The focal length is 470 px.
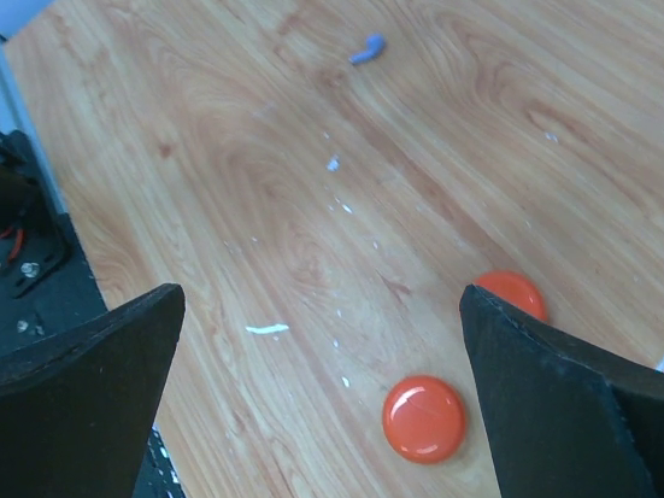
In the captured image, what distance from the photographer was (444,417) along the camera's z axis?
26.9cm

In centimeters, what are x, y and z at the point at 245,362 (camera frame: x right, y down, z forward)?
(-6.3, 8.2, 34.3)

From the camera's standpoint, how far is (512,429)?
108 mm

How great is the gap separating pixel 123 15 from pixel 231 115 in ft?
0.788

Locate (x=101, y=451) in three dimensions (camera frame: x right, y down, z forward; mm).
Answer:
(-50, 44, 102)

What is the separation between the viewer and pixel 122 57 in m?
0.513

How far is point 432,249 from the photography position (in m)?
0.322

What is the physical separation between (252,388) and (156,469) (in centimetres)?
9.2

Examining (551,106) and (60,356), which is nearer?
(60,356)

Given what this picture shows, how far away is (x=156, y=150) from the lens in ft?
1.464

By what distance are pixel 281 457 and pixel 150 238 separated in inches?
8.59

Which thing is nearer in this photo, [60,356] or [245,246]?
[60,356]

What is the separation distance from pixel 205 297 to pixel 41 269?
0.585ft

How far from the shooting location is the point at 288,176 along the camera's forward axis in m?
0.383

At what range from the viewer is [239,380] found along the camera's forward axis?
34.0 centimetres

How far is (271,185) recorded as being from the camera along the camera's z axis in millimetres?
386

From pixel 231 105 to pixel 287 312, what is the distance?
20.7 cm

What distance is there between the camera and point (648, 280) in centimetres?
27.0

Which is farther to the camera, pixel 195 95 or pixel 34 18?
pixel 34 18

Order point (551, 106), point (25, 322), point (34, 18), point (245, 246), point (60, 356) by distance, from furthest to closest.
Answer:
point (34, 18) → point (25, 322) → point (245, 246) → point (551, 106) → point (60, 356)

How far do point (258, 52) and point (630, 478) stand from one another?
0.450 metres

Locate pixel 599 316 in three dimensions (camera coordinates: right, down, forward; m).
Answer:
(0.158, 0.040, 0.273)

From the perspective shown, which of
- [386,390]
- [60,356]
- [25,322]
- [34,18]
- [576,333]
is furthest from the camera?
[34,18]
